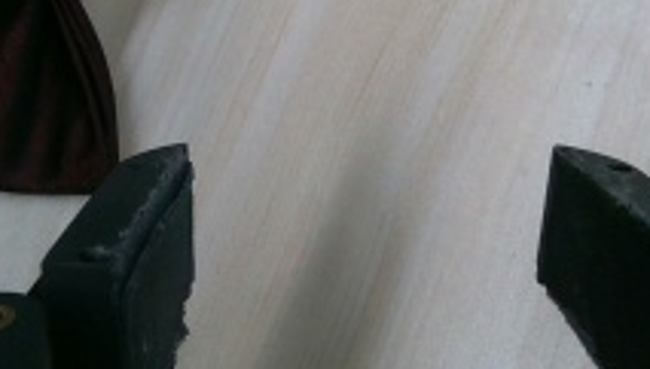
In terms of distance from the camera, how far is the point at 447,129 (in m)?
0.17

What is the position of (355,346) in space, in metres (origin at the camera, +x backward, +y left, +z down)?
(-0.160, -0.007, 0.038)

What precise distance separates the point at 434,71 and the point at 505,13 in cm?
2.5

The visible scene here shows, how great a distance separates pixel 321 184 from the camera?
16.4 centimetres

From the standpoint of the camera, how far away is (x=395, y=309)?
0.529 ft

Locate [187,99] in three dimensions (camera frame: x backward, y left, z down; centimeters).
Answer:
(-16.6, 3.5, -2.2)

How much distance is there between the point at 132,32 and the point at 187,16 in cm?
1.5

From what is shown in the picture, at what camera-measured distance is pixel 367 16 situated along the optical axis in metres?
0.17

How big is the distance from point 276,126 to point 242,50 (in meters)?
0.02

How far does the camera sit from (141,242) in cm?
7.8

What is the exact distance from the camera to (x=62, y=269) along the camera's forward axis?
6.9 centimetres

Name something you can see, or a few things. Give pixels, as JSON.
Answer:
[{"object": "dark maroon bow tie", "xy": [22, 35]}]

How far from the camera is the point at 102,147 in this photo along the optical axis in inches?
6.05

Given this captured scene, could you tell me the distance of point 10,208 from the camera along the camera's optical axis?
0.16 meters

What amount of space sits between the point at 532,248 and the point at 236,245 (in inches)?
2.85
